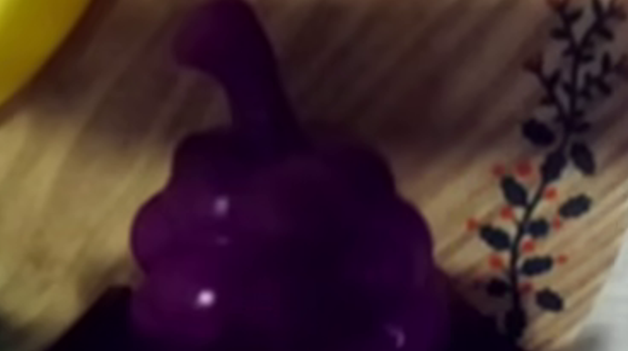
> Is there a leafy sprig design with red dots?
Yes, there is a dark leafy sprig design with red dots on the right.
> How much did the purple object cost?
The photo can't show what the purple object cost.
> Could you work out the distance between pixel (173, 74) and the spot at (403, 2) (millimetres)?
54mm
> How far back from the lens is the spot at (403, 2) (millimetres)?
136mm
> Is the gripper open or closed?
I can't tell whether the gripper is open or closed, because its jaws aren't clearly visible.
